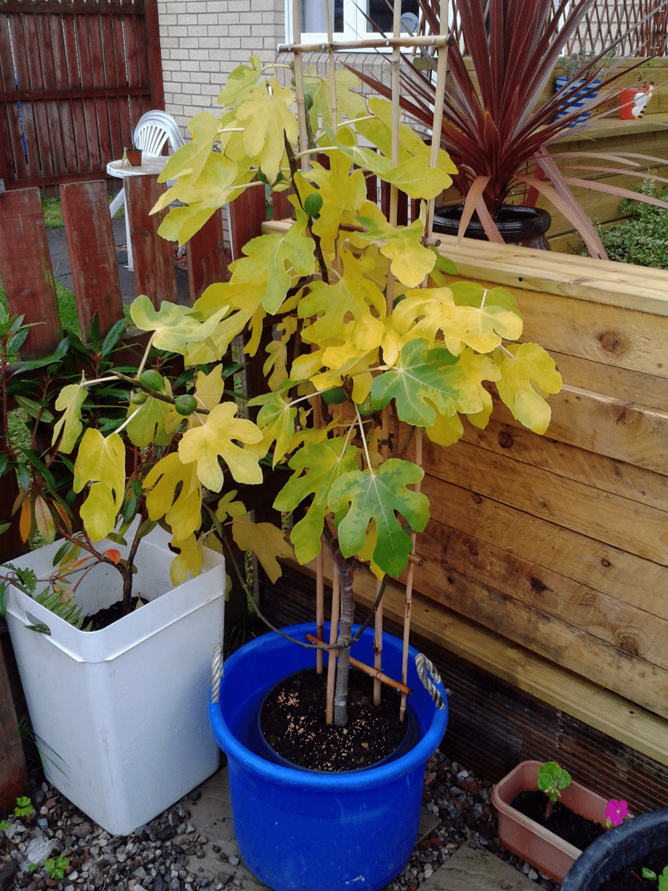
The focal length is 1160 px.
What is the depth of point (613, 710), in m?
2.498
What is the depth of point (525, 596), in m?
2.569
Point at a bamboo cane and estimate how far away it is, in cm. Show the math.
Position in the image: (363, 44)
Edges: (278, 48), (445, 39)
Span in the image = sqrt((445 - 278)^2 + (48 - 39)^2) = 167 px
Actual span: about 29.4 cm
Depth = focal length * actual span / span in the image = 1160 * 29.4 / 167 = 204.2 cm
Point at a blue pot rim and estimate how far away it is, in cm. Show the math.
Position in the image: (312, 777)
Edges: (209, 706), (430, 755)
Span in the image = sqrt((430 - 209)^2 + (755 - 706)^2) = 226 px
Actual span: about 44.7 cm
Depth = focal length * actual span / span in the image = 1160 * 44.7 / 226 = 229.4 cm
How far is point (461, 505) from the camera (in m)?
2.640
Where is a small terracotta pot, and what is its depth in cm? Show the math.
Position in the image: (534, 833)
Edges: (503, 778), (575, 860)
Span in the image = sqrt((575 - 503)^2 + (860 - 778)^2) = 109 px
Actual span: about 24.0 cm
Depth = focal length * actual span / span in the image = 1160 * 24.0 / 109 = 255.4 cm
